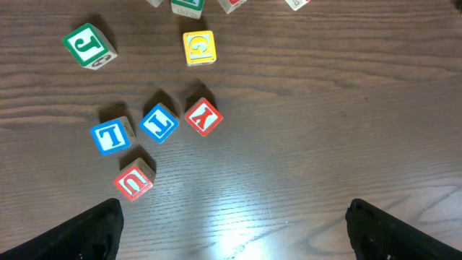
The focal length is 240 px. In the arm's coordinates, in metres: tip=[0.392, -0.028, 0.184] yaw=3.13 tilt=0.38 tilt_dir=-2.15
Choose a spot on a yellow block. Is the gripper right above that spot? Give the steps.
Yellow block: at (198, 40)
Going straight down, the gripper lands at: (198, 135)
Gap right in the picture ≈ -0.002 m
Gap up in the picture ≈ 0.103 m
Picture right, in the arm's axes = (cos(yaw), sin(yaw)) = (cos(3.13), sin(3.13)) = (-1.000, 0.012)
Picture up, in the arm's axes = (-sin(yaw), cos(yaw)) = (-0.012, -1.000)
Move = gap right × picture right + gap up × picture up = -0.002 × (-1.000, 0.012) + 0.103 × (-0.012, -1.000) = (0.001, -0.103) m
Goal = tip + move = (0.392, -0.028) + (0.001, -0.103) = (0.393, -0.131) m
Distance to move = √(0.001² + (-0.103)²) = 0.103 m
Lined up (within 0.02 m)? 0.103 ≥ 0.02, so no
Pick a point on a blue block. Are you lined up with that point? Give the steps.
Blue block: at (159, 123)
Going straight down, the gripper lands at: (198, 135)
Gap right in the picture ≈ -0.041 m
Gap up in the picture ≈ 0.020 m
Picture right, in the arm's axes = (cos(yaw), sin(yaw)) = (cos(3.13), sin(3.13)) = (-1.000, 0.012)
Picture up, in the arm's axes = (-sin(yaw), cos(yaw)) = (-0.012, -1.000)
Move = gap right × picture right + gap up × picture up = -0.041 × (-1.000, 0.012) + 0.020 × (-0.012, -1.000) = (0.041, -0.020) m
Goal = tip + move = (0.392, -0.028) + (0.041, -0.020) = (0.433, -0.048) m
Distance to move = √(0.041² + (-0.020)²) = 0.046 m
Lined up (within 0.02 m)? 0.046 ≥ 0.02, so no
